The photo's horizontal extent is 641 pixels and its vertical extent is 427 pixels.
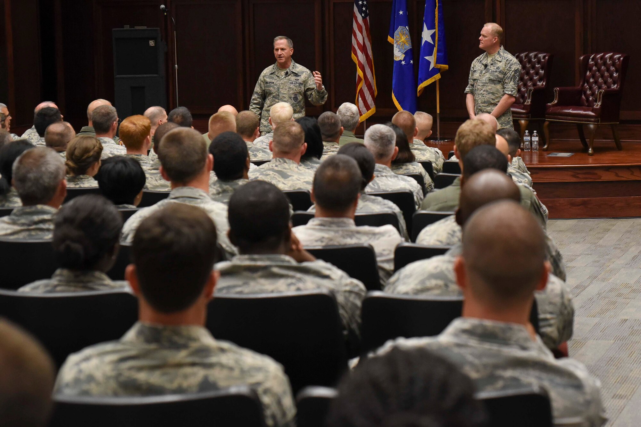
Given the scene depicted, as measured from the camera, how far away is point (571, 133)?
19375mm

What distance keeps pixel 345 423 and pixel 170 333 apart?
4.59ft

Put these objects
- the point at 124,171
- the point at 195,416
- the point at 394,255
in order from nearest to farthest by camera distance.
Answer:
1. the point at 195,416
2. the point at 394,255
3. the point at 124,171

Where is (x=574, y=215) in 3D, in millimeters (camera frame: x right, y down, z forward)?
(2238, 20, 13773)

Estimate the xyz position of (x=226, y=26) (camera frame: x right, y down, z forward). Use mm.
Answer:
(-1282, -2542, 21203)

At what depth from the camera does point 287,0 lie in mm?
20906

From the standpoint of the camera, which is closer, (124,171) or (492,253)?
(492,253)

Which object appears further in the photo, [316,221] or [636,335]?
[636,335]

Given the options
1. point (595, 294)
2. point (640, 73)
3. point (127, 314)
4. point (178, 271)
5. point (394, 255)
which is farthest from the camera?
point (640, 73)

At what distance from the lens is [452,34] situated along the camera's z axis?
66.5ft

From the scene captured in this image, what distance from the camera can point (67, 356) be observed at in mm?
4086

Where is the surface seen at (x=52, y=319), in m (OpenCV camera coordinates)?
(-0.68, 0.27, 3.99)

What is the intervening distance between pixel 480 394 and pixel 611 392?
3980 millimetres

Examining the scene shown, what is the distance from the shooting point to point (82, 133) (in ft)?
40.2

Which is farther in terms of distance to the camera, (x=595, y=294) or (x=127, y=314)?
(x=595, y=294)

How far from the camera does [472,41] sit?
20.1 meters

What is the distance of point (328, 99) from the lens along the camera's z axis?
68.9 ft

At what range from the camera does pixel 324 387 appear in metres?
3.89

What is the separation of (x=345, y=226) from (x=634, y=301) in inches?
146

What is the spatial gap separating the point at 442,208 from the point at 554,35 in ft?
41.2

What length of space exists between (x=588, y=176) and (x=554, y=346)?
957 centimetres

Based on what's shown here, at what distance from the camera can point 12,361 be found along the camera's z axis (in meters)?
1.52

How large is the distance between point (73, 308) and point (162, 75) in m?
13.9
